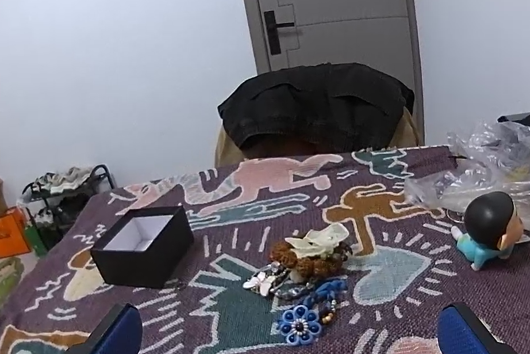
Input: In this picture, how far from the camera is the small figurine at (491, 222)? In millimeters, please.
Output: 321 mm
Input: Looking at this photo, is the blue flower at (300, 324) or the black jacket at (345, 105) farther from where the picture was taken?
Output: the black jacket
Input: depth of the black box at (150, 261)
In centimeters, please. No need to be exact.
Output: 41 cm
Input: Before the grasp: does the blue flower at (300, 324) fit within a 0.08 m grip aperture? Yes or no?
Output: yes
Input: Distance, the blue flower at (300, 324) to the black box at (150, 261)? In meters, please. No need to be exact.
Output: 0.21 m
